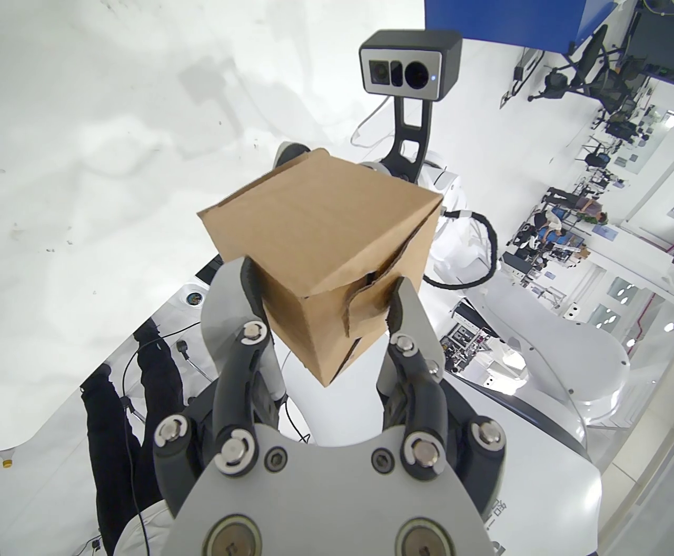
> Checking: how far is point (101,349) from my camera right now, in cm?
Roughly 35.4 cm.
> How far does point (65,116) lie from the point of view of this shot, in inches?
8.3 in.
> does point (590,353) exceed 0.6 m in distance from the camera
no
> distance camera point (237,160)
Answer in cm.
That's 34.4 cm.
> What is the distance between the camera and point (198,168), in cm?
Somewhere near 31.8 cm.
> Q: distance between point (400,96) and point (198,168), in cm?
It comes to 25.4 cm.
